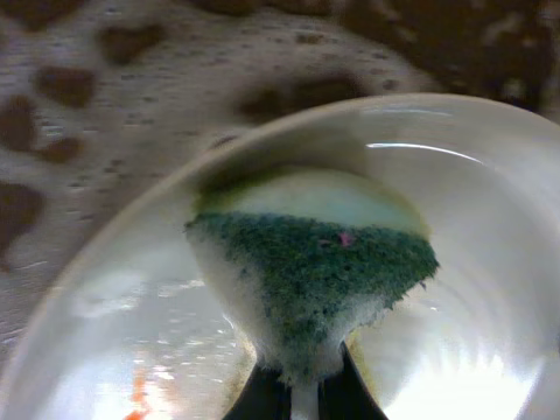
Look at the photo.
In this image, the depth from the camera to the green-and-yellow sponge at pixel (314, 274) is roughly 7.8 cm.
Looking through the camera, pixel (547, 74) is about 10.4 cm away.
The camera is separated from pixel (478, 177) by 10.6 cm.
